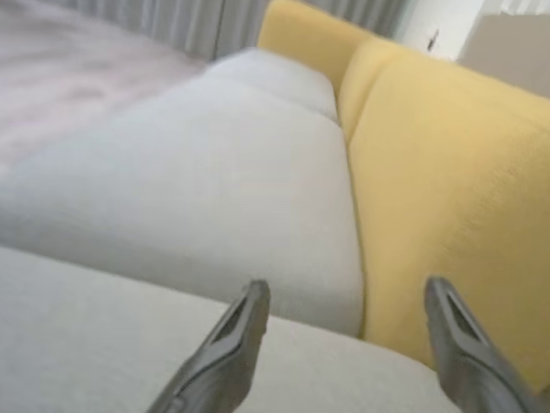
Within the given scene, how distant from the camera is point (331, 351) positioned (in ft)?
1.33

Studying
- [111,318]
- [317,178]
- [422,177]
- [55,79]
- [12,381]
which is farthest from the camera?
[55,79]

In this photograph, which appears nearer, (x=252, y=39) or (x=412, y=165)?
(x=412, y=165)

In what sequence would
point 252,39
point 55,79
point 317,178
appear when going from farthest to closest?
point 252,39, point 55,79, point 317,178

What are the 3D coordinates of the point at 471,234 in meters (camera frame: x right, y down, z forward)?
(0.241, 0.032, 0.443)

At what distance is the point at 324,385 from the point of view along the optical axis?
13.88 inches

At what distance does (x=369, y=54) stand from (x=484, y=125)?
57.00 inches

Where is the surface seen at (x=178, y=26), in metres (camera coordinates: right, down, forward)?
(-0.756, -1.439, 3.469)

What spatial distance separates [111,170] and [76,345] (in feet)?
1.18

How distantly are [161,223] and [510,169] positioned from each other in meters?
0.46

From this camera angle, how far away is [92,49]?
2606mm

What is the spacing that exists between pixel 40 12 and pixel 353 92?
244.1cm

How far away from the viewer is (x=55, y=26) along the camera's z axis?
2.84 meters

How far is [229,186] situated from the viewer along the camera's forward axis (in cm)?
68.5

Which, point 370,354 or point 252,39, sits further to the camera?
point 252,39

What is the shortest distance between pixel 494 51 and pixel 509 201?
108.6 cm

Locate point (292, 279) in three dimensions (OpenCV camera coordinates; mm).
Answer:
(24, 106, 553)

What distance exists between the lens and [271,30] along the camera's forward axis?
260.5 cm

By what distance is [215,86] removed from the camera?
1263 mm

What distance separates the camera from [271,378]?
343mm

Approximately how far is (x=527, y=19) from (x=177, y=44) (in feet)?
9.74

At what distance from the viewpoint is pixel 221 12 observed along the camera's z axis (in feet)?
11.14

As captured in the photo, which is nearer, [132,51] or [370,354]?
[370,354]
